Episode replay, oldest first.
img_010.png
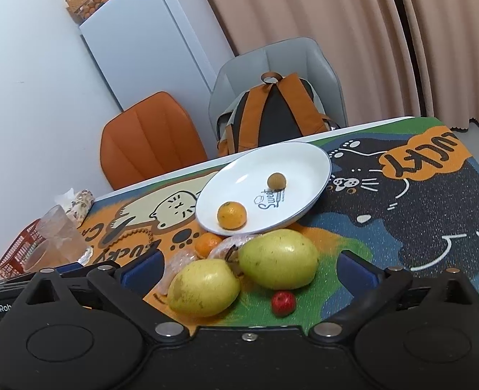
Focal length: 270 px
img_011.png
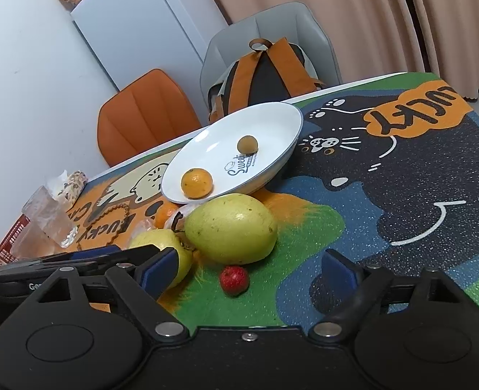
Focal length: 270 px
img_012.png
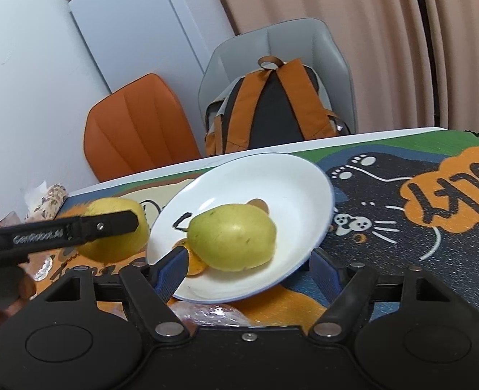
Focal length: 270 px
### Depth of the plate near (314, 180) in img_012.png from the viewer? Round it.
about 27 centimetres

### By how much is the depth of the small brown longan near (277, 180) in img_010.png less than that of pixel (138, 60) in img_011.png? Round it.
68 centimetres

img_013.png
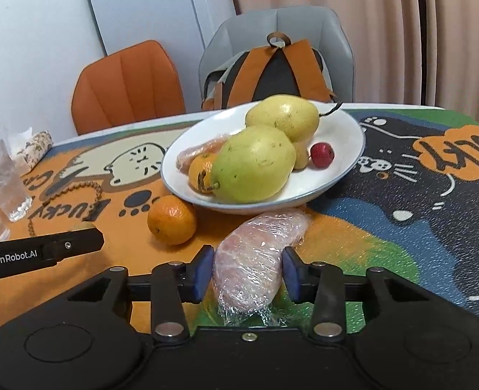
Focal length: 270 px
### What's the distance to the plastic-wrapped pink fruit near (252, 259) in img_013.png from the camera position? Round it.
about 13 centimetres

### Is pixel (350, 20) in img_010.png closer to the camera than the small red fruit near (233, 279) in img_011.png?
no

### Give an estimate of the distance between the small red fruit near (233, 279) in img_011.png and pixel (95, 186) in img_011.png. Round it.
about 63 centimetres

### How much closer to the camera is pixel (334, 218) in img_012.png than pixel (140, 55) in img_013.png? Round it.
65 centimetres

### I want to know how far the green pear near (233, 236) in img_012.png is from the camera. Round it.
about 22 centimetres

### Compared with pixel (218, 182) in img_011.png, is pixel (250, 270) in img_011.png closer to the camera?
yes

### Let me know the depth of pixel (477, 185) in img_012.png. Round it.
about 21 centimetres

